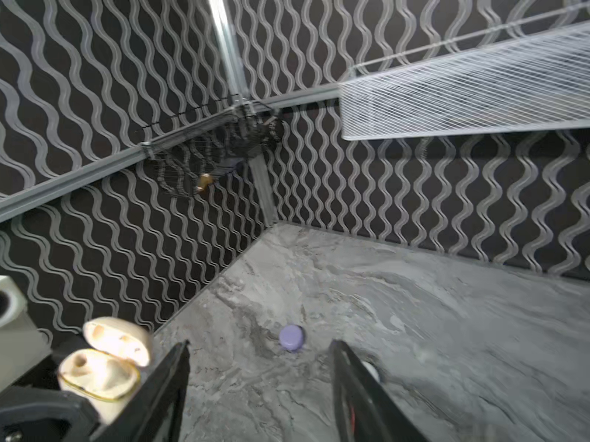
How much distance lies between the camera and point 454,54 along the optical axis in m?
0.456

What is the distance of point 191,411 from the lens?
428 mm

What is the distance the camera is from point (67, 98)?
412mm

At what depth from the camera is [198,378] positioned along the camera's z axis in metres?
0.477

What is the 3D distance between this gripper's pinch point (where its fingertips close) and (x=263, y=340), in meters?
0.476

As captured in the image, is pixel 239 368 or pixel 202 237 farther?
pixel 202 237

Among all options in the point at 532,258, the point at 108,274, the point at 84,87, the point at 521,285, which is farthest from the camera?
the point at 532,258

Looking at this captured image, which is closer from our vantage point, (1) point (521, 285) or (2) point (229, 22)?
(1) point (521, 285)

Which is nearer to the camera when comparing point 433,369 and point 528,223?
point 433,369

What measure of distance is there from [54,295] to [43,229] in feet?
0.433

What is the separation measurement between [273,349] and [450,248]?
494 mm

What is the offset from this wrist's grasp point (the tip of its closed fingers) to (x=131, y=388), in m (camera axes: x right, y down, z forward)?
(-0.083, 0.046, 0.044)

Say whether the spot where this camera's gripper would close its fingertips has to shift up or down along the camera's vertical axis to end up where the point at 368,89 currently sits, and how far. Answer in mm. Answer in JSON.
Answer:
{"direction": "up", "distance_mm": 274}

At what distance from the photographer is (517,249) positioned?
605mm

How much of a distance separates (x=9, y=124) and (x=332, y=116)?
2.215ft

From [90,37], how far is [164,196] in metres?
0.342

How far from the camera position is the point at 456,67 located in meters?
0.458

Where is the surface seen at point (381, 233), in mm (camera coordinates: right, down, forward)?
(242, 33, 765)

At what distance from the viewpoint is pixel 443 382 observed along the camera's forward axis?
429 mm

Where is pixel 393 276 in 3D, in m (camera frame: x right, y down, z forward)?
(0.225, 0.121, 0.624)

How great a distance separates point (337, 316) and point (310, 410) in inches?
7.12

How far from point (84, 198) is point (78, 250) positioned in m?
0.105

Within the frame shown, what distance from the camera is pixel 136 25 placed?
49.5cm

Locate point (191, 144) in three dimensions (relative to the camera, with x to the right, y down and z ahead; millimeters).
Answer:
(-293, -203, 658)

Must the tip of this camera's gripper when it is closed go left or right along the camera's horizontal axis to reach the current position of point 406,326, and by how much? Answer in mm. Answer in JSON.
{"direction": "right", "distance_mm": 223}

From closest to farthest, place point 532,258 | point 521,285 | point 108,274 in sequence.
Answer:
point 108,274 < point 521,285 < point 532,258

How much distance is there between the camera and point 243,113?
2.501 feet
